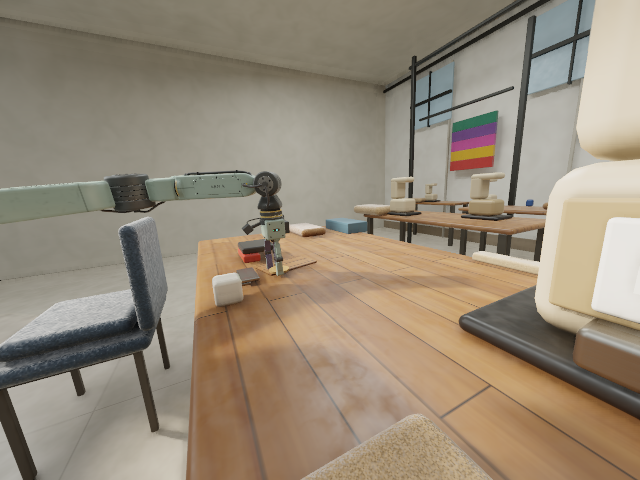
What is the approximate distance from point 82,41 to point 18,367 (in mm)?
4684

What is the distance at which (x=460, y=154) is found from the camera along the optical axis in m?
4.075

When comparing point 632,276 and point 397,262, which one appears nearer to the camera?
point 632,276

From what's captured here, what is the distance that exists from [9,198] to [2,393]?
2.844 ft

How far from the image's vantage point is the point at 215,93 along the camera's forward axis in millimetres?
4146

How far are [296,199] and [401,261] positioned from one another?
447.5cm

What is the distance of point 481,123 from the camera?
12.196ft

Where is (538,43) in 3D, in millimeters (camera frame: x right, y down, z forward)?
(2792, -2511, 3060)

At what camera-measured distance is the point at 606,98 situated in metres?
0.287

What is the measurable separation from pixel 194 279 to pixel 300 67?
4.293 metres

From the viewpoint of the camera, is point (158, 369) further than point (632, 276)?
Yes

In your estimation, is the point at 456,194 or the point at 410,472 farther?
the point at 456,194

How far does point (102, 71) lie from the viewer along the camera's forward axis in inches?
137.22

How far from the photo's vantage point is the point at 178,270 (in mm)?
3434

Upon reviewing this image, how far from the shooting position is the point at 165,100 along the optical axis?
385.9 centimetres

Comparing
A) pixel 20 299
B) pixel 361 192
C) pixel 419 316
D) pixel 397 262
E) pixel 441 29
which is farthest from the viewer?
pixel 361 192

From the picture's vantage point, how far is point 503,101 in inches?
140.34

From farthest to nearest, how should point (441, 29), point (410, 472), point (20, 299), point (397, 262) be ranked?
1. point (441, 29)
2. point (20, 299)
3. point (397, 262)
4. point (410, 472)

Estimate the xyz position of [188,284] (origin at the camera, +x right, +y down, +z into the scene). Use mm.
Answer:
(-1573, 532, 2864)

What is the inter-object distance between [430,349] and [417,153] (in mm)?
5445

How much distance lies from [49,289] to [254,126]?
12.411 feet

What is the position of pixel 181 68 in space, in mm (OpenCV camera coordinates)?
(-2246, -2782, 3883)

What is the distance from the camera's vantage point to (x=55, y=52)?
10.677 feet
